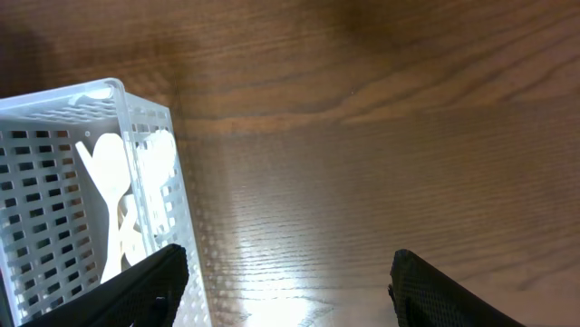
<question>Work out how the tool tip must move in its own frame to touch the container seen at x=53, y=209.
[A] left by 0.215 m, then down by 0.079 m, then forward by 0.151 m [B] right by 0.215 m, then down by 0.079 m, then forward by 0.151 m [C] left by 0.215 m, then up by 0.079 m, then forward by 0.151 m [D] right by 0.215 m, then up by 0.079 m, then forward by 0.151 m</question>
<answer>A</answer>
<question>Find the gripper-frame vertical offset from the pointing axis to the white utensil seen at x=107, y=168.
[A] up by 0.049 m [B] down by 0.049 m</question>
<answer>B</answer>
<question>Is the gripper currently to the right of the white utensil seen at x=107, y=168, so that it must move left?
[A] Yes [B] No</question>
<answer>A</answer>
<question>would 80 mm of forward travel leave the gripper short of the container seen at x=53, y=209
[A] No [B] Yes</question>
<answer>B</answer>
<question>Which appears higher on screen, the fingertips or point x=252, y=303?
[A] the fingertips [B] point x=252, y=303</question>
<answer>A</answer>
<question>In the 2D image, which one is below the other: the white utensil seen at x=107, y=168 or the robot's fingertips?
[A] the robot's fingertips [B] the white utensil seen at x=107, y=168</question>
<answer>A</answer>
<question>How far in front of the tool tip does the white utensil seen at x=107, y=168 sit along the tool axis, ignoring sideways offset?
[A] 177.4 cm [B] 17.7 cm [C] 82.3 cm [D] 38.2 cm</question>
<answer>B</answer>
